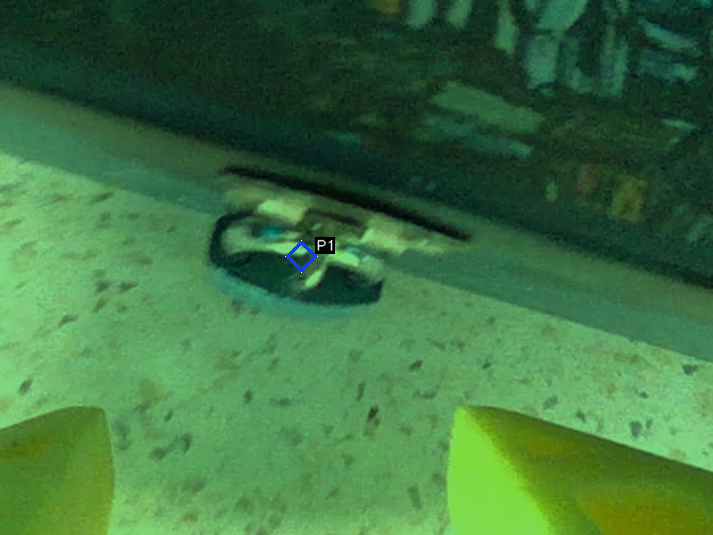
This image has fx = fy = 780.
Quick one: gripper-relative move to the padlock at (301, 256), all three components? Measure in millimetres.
Right by 3 mm, up by 21 mm and forward by 10 mm.
